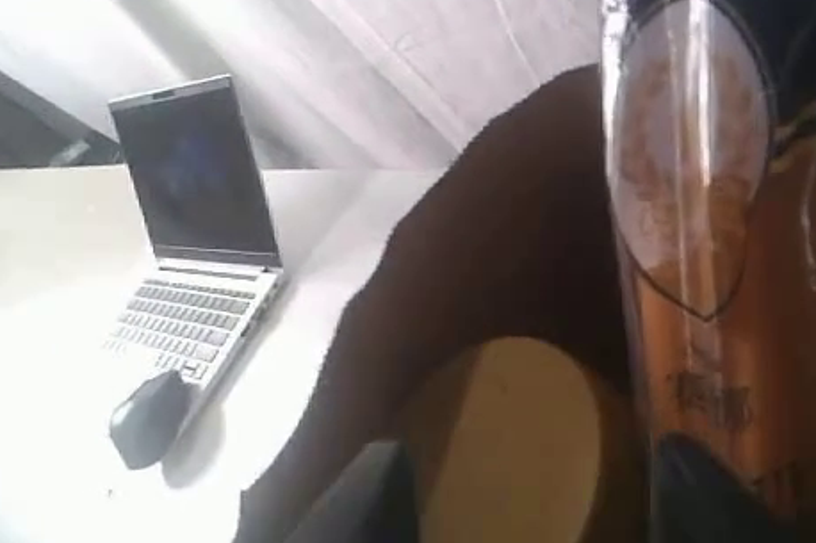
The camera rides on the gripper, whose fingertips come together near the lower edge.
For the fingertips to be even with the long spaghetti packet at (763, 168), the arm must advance 8.4 cm.
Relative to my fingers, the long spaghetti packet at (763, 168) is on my right.
